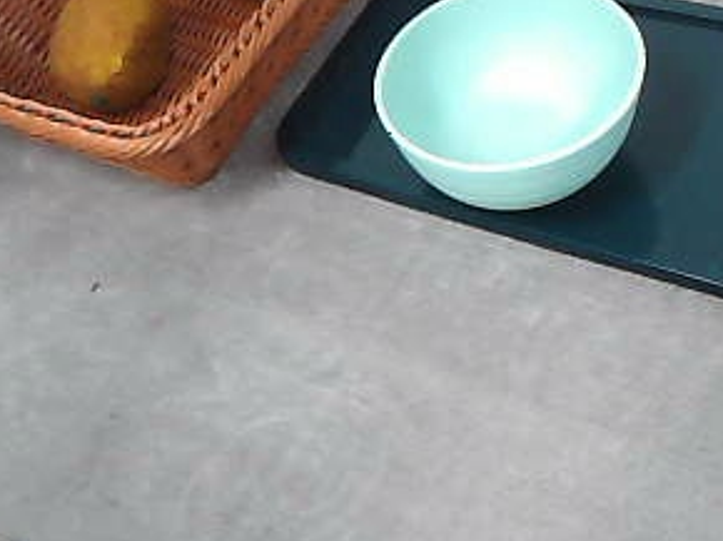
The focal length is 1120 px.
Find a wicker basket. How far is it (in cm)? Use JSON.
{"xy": [8, 26], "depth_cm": 61.6}
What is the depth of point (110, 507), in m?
0.47
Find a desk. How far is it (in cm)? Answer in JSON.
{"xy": [629, 514], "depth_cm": 42.7}
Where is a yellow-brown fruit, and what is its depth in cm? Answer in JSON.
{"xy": [110, 41], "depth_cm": 56.4}
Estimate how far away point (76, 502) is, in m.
0.47
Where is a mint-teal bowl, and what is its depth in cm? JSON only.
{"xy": [509, 88], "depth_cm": 54.4}
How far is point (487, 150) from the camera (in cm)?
53.8
